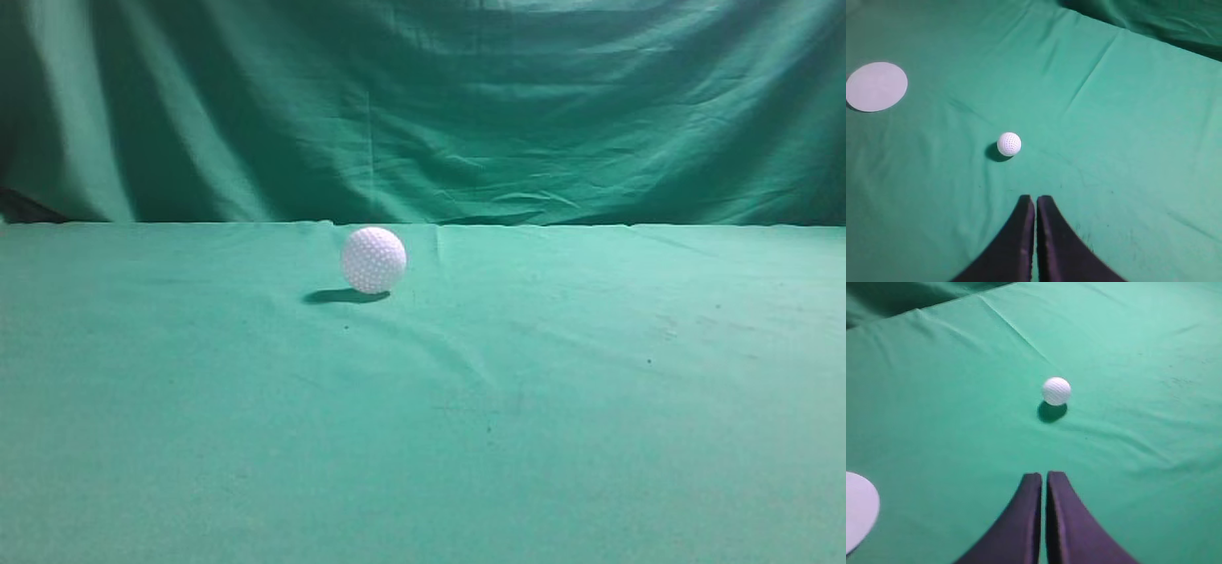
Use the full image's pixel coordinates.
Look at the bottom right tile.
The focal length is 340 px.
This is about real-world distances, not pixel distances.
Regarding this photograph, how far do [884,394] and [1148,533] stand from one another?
0.404 m

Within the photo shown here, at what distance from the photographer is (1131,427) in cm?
45.1

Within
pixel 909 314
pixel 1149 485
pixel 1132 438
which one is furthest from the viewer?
pixel 909 314

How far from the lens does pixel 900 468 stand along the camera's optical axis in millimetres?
421

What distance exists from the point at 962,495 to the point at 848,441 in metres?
0.181

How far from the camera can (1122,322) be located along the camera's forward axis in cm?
63.2

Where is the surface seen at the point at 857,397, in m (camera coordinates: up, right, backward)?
(0.039, -0.260, -0.516)

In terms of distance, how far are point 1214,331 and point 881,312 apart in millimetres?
634

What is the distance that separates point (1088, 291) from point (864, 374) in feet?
1.535

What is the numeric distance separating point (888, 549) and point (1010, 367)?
0.312m

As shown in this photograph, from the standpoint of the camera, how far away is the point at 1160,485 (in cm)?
39.0

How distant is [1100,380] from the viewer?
52.0 centimetres

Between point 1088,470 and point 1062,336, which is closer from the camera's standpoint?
point 1088,470

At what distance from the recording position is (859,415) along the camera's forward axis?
48.9cm

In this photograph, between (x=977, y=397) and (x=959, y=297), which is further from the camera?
(x=959, y=297)

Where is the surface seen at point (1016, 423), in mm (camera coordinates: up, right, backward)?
(-1, -23, -465)

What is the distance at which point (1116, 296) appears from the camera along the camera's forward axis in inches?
27.53

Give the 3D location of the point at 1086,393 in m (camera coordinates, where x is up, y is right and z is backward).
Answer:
(0.043, 0.077, -0.501)

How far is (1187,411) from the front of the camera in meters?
0.467

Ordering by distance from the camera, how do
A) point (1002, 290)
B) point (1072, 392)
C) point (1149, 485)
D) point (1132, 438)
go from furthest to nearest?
point (1002, 290) → point (1072, 392) → point (1132, 438) → point (1149, 485)

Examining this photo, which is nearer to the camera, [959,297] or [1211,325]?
[1211,325]

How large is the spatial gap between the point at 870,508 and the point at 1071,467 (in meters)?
0.225

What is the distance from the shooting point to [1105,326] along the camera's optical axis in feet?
2.052
